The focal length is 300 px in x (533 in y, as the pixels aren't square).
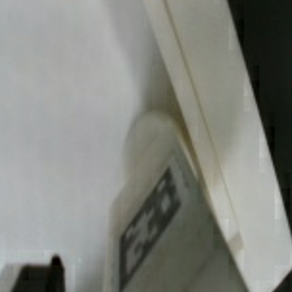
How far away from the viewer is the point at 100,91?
0.14 m

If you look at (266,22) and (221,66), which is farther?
(266,22)

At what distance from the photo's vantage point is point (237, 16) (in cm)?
14.2

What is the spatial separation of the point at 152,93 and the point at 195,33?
0.114 feet

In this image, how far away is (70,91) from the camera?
14.1cm

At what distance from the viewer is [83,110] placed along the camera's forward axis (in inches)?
5.63

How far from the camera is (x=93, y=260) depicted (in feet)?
0.51

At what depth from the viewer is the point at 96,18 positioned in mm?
136

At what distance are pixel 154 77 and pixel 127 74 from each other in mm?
13

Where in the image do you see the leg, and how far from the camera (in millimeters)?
[160, 231], 84 millimeters

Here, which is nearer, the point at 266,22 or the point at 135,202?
the point at 135,202

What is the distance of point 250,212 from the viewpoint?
13.0 centimetres

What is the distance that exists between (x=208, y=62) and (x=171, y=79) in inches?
0.59

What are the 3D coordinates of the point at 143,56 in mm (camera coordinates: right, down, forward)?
(-1, -23, 140)

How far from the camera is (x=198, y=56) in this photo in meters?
0.12

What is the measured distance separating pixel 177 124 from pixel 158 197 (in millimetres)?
53

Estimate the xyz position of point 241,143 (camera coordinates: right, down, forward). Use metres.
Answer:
(0.040, -0.001, 0.124)
